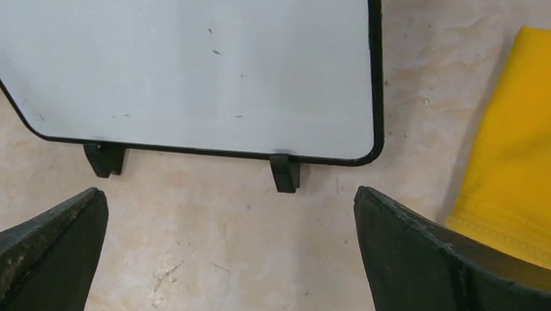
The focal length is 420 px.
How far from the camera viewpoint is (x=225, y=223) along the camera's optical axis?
1.031 feet

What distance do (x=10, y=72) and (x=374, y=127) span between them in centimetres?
27.4

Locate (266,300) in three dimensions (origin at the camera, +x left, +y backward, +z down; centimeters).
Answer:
(0.7, -29.2, 9.9)

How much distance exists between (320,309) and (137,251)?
147 mm

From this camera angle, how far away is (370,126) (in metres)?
0.246

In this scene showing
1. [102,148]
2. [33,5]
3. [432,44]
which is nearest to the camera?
[33,5]

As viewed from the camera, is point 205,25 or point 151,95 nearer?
point 205,25

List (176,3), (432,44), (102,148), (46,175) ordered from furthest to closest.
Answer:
(46,175), (102,148), (432,44), (176,3)

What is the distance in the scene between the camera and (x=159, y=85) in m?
0.272

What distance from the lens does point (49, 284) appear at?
0.319 ft

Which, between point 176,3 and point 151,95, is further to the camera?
point 151,95

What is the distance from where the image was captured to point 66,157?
0.371 meters

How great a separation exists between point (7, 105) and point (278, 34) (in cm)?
33.4

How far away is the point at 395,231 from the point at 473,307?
1.48 inches

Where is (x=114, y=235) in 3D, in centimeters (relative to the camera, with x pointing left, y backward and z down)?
(13.1, -33.7, 6.5)

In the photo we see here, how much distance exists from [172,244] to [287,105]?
147 millimetres

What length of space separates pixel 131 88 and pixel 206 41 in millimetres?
75

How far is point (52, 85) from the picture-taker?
0.998ft

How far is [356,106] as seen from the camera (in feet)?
0.783

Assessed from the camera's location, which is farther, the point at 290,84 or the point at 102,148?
the point at 102,148

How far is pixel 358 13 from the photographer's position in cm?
20.2

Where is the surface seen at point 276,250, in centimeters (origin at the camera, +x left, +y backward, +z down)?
(0.0, -29.9, 6.6)

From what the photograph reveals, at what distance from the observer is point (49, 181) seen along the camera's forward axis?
0.370 m
